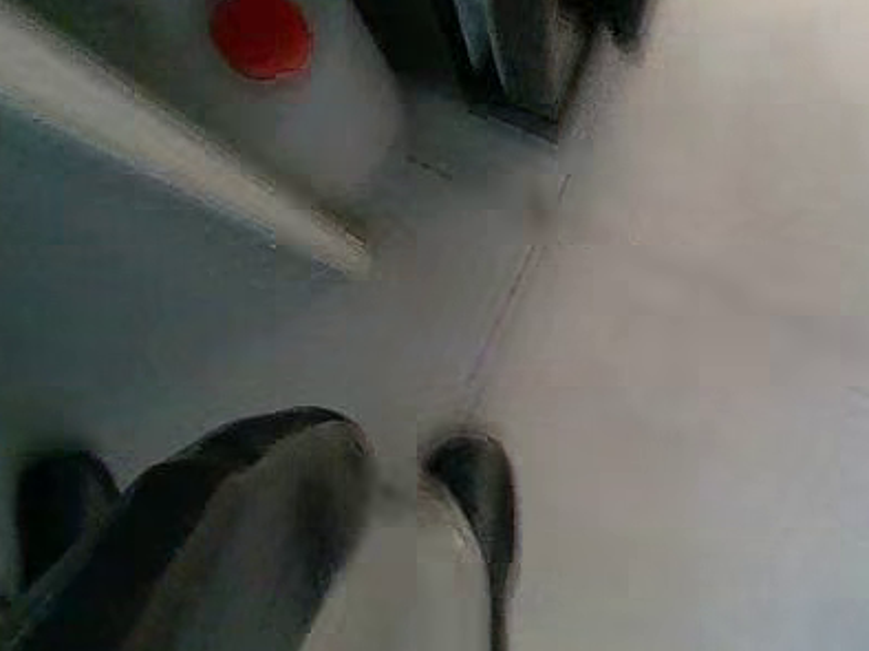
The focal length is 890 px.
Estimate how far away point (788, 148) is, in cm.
62.8
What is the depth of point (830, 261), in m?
0.63
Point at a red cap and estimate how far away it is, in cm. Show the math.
Position in the image: (261, 31)
Endpoints: (218, 49), (304, 20)
Size in pixels = √((304 - 218)² + (49 - 20)²) = 91 px
Actual size ≈ 4.0 cm
Depth = focal length × actual size / size in pixels = 890 × 4.0 / 91 = 39.1 cm
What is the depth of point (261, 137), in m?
0.41
